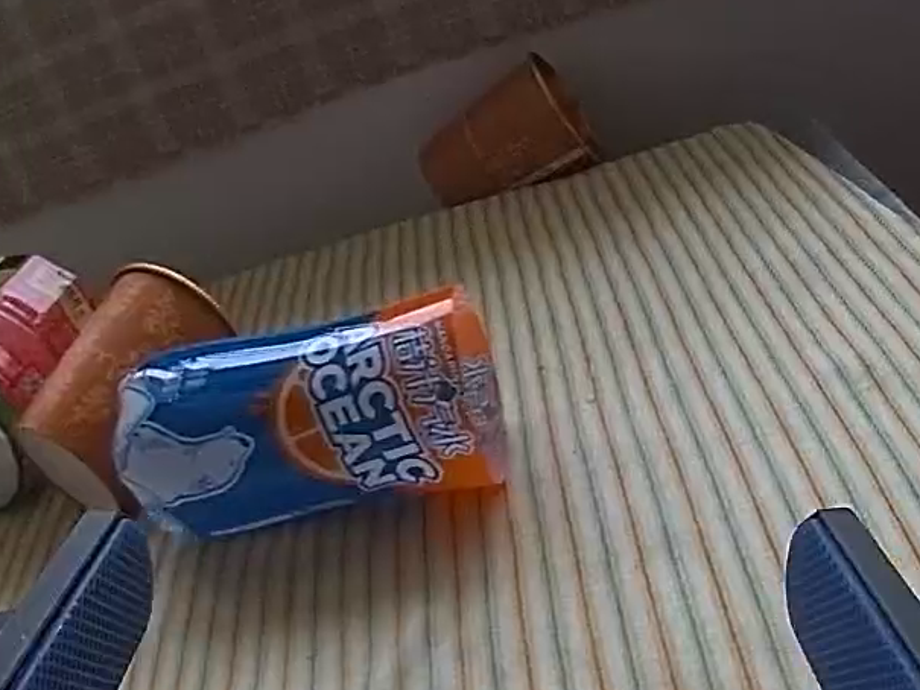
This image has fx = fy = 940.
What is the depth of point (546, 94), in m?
0.47
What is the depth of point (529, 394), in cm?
33.7
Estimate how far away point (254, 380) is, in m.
0.28
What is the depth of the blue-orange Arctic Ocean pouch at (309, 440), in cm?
30.0
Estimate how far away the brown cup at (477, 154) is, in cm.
50.3
